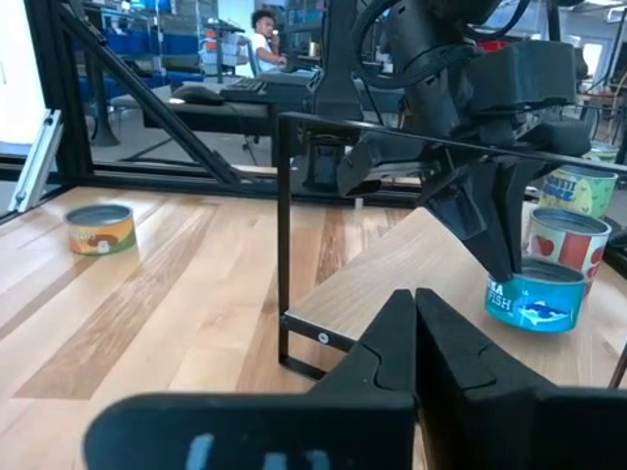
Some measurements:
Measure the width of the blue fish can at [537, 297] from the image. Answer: The breadth of the blue fish can at [537, 297] is about 0.064 meters.
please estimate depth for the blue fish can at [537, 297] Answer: The image puts the blue fish can at [537, 297] at a depth of 0.286 meters.
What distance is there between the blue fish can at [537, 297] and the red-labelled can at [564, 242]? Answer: The blue fish can at [537, 297] and the red-labelled can at [564, 242] are 0.072 meters apart.
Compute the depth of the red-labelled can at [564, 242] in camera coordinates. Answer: From where the picture was taken, the red-labelled can at [564, 242] is about 0.332 meters away.
